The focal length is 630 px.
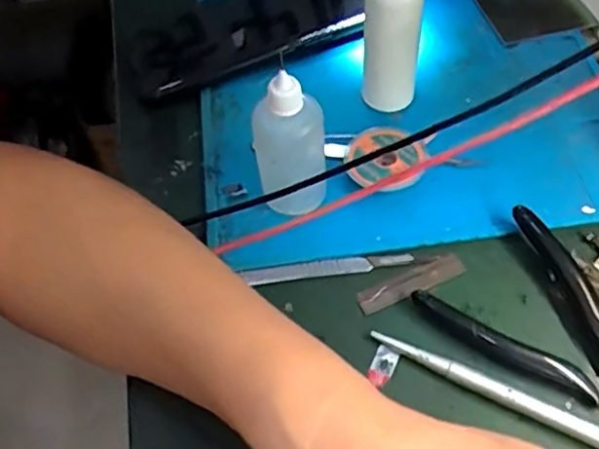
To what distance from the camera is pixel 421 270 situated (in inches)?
12.41

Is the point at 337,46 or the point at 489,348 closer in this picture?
the point at 489,348

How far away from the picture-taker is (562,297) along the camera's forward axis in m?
0.301

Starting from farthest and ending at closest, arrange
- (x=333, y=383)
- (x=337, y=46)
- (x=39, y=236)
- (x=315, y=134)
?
(x=337, y=46)
(x=315, y=134)
(x=39, y=236)
(x=333, y=383)

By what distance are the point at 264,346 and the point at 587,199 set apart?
20.1 centimetres

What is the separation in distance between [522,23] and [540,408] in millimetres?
265

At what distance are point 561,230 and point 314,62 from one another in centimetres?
18.9

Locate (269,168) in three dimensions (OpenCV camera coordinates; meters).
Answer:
(-0.014, -0.027, 0.308)

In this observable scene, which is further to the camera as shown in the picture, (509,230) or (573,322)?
(509,230)

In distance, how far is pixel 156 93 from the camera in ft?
1.255

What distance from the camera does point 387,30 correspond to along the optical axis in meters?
0.330

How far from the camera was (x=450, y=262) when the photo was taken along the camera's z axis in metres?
0.316

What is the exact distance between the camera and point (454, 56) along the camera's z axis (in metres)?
0.393

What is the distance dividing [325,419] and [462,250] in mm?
142

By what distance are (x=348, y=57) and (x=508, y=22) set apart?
10.9cm

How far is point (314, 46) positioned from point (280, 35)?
0.421 feet

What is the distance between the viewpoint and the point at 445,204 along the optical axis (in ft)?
1.080

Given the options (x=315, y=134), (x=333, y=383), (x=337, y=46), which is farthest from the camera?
(x=337, y=46)

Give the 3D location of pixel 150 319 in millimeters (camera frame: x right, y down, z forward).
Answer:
(-57, 36, 244)

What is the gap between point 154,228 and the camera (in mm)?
272

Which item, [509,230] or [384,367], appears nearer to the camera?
[384,367]

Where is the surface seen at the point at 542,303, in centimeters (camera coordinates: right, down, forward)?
(11.7, 3.8, 29.9)

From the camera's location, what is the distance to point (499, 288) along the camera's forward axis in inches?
11.99
